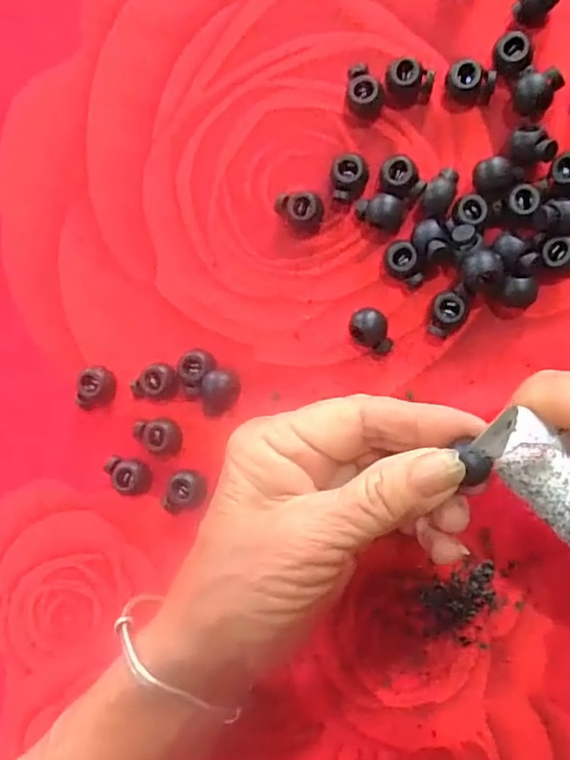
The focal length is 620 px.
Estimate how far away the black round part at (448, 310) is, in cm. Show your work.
Endpoints: (447, 289), (447, 336)
Physical span ≈ 1.9 cm
Span in pixels = 336 − 289 = 47 px
Distance from the camera = focal length × physical span / span in pixels = 620 × 1.9 / 47 = 25.1 cm
